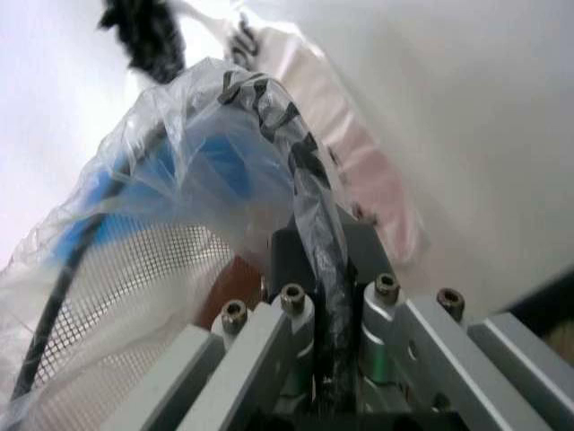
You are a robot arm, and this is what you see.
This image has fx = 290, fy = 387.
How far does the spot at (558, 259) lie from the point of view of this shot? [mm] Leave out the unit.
358
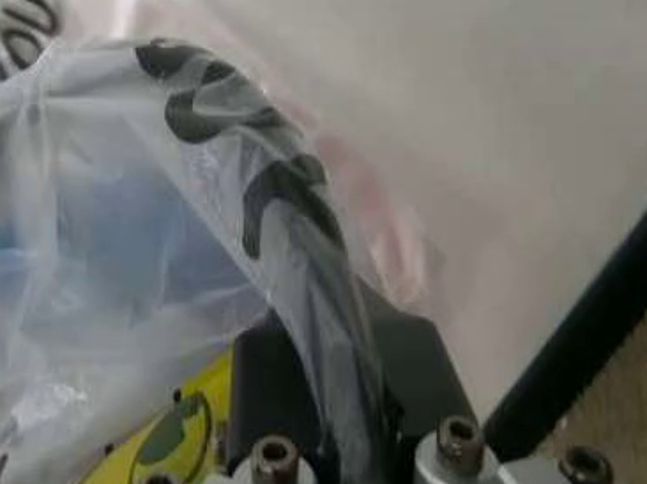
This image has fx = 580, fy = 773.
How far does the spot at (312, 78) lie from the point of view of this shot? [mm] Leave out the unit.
393
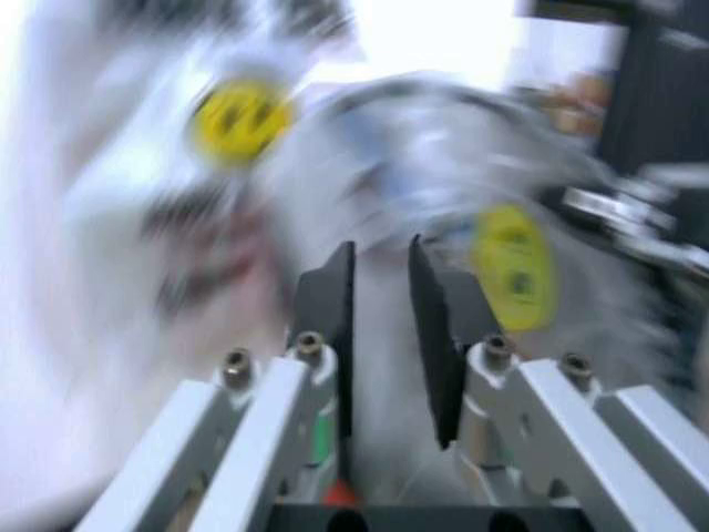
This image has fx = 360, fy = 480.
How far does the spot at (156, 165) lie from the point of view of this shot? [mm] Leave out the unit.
338
